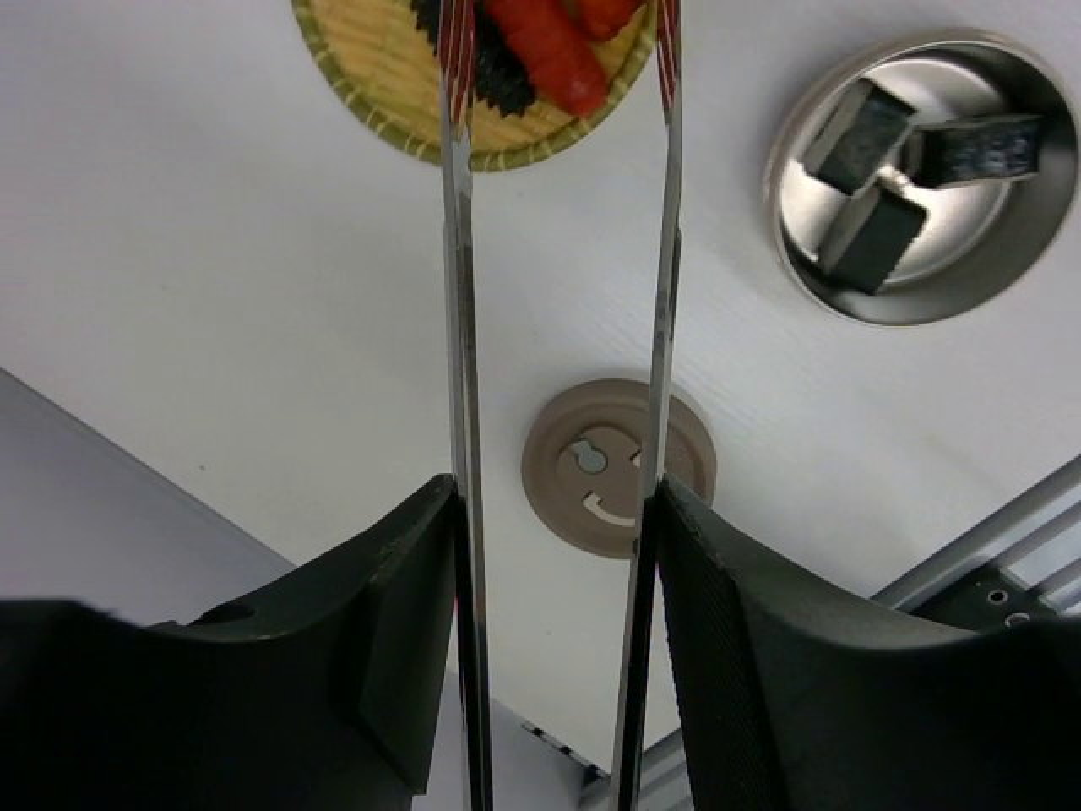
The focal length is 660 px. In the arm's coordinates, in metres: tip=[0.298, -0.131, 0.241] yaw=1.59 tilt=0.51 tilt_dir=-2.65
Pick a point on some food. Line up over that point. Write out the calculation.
Food: at (537, 29)
Spot straight below the gripper: (661, 275)
Offset right in the picture: about -0.053 m
Offset up in the picture: about 0.110 m
Picture right, in the arm's axes = (cos(yaw), sin(yaw)) = (cos(1.59), sin(1.59)) = (-0.019, 1.000)
Picture up, in the arm's axes = (-sin(yaw), cos(yaw)) = (-1.000, -0.019)
Move = offset right * picture right + offset up * picture up = -0.053 * (-0.019, 1.000) + 0.110 * (-1.000, -0.019) = (-0.109, -0.055) m
Target = tip + move = (0.298, -0.131) + (-0.109, -0.055) = (0.189, -0.186) m
Length of the move = sqrt((-0.109)^2 + (-0.055)^2) = 0.122 m
Lined up already (within 0.02 m)? 0.122 >= 0.02, so no
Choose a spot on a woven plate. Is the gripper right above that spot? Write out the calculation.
Woven plate: at (369, 49)
Spot straight below the gripper: (661, 275)
Offset right in the picture: about -0.143 m
Offset up in the picture: about 0.107 m
Picture right, in the arm's axes = (cos(yaw), sin(yaw)) = (cos(1.59), sin(1.59)) = (-0.019, 1.000)
Picture up, in the arm's axes = (-sin(yaw), cos(yaw)) = (-1.000, -0.019)
Move = offset right * picture right + offset up * picture up = -0.143 * (-0.019, 1.000) + 0.107 * (-1.000, -0.019) = (-0.104, -0.145) m
Target = tip + move = (0.298, -0.131) + (-0.104, -0.145) = (0.194, -0.276) m
Length of the move = sqrt((-0.104)^2 + (-0.145)^2) = 0.178 m
Lined up (within 0.02 m)? 0.178 >= 0.02, so no
